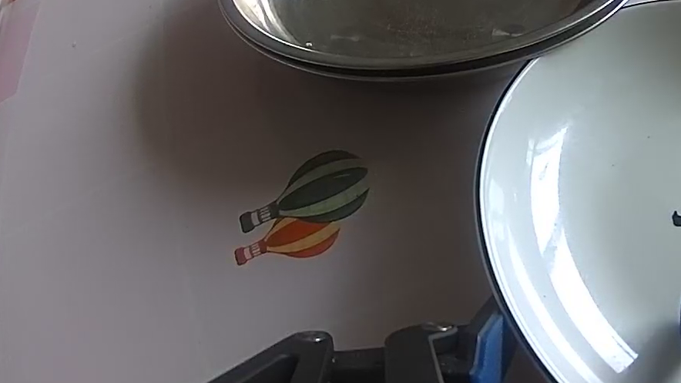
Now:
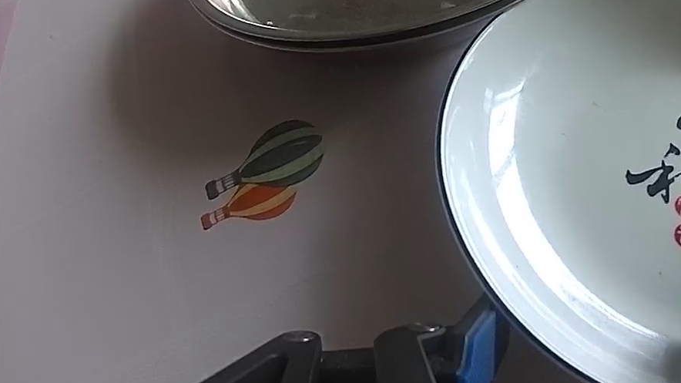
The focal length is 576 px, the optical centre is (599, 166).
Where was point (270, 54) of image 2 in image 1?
[310, 79]
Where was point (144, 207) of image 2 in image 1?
[172, 236]
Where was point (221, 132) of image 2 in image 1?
[256, 159]
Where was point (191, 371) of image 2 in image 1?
out of view
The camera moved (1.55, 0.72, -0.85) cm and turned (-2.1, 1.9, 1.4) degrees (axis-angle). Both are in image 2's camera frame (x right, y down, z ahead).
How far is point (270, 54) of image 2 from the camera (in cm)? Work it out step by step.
Same point in image 1: (310, 79)
Lens distortion: too large to triangulate
Depth by eye: about 22.0 cm
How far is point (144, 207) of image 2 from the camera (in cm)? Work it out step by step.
Same point in image 1: (172, 236)
Lens distortion: too large to triangulate
Depth by eye: about 17.1 cm
